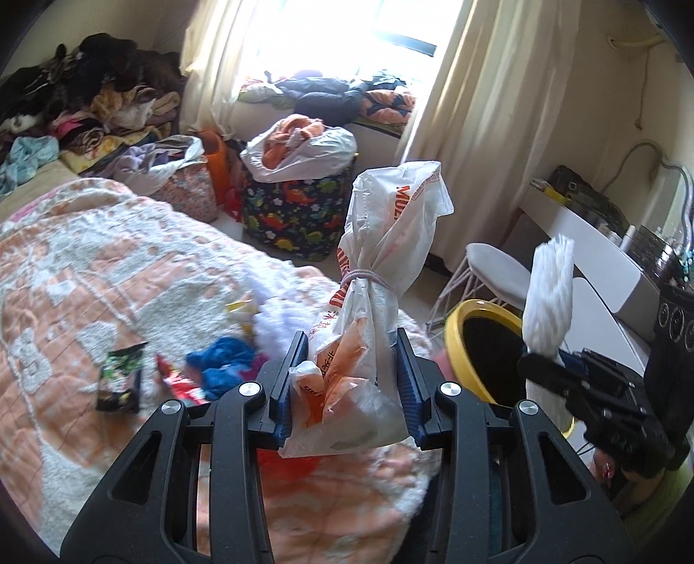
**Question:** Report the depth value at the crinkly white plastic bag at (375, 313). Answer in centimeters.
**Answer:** 10.8 cm.

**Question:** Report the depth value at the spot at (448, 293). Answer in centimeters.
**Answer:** 92.8 cm.

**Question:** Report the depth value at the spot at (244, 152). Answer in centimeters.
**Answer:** 103.9 cm.

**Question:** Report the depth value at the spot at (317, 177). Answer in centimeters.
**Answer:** 100.1 cm.

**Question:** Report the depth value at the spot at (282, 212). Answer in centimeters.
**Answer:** 110.5 cm.

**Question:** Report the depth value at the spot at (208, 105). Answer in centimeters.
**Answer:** 115.7 cm.

